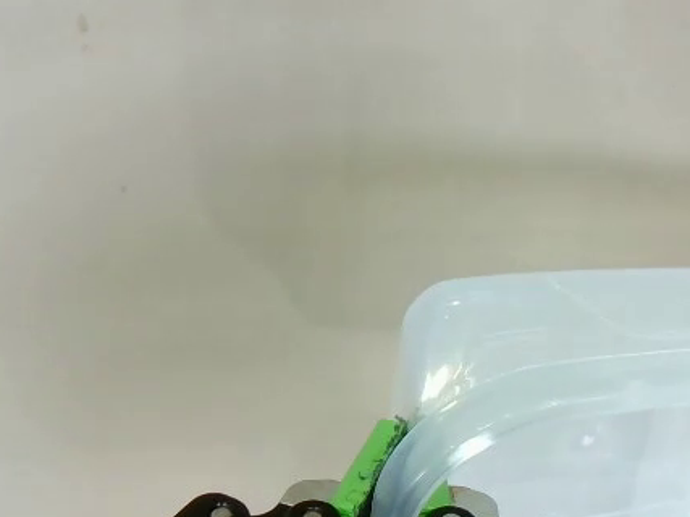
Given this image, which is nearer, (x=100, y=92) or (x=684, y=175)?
(x=100, y=92)

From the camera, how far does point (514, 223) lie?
31.9 centimetres

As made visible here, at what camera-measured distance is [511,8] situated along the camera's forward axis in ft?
0.908

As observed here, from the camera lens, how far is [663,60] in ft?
0.940

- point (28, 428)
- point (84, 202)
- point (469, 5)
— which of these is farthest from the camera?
point (28, 428)

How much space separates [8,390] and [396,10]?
33.4 centimetres

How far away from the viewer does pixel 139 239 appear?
312mm

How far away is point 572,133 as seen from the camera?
11.87 inches

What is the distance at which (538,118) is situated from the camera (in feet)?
0.978

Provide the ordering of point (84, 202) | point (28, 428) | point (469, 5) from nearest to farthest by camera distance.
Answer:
point (469, 5)
point (84, 202)
point (28, 428)

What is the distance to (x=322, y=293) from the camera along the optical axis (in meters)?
0.329

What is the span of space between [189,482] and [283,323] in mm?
143

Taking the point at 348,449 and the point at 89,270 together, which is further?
the point at 348,449

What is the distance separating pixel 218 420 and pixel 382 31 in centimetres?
25.0

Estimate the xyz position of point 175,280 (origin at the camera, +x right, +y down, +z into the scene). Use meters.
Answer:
(-0.096, 0.011, 0.322)

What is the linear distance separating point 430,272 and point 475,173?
61mm

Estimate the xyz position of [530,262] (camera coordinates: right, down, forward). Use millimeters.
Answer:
(107, 1, 328)

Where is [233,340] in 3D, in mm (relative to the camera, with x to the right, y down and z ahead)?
(-66, 47, 337)

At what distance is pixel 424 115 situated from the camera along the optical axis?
11.64 inches

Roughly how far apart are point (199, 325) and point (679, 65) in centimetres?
31.8

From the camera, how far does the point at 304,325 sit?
33.6cm

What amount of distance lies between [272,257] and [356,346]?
0.074 m

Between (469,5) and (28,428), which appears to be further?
(28,428)
